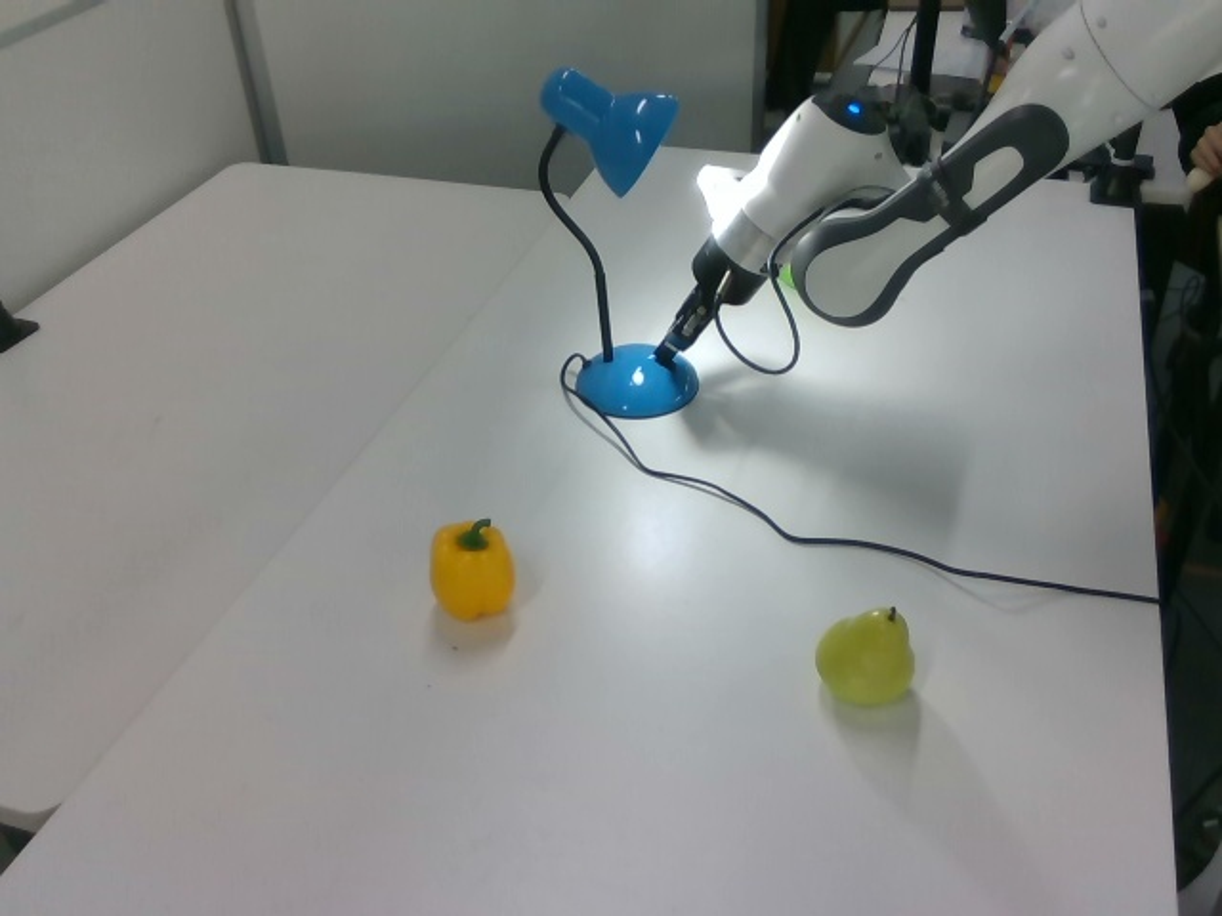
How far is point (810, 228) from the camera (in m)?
1.121
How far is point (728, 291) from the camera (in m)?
1.182
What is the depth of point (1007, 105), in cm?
92.9
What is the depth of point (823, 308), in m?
1.040
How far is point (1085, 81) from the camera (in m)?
0.907
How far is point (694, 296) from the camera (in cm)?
122.3
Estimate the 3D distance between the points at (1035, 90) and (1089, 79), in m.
0.039
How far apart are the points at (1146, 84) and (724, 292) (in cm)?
43.0
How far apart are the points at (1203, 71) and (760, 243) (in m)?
0.397
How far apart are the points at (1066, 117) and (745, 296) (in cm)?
36.8
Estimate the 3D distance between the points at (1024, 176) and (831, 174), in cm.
18.5
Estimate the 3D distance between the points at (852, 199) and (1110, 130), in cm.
22.4
